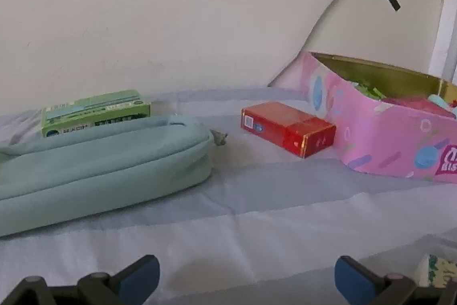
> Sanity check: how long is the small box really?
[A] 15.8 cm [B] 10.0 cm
[B]
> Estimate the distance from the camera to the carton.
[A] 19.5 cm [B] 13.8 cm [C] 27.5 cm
[C]
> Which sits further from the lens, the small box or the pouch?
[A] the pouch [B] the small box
[B]
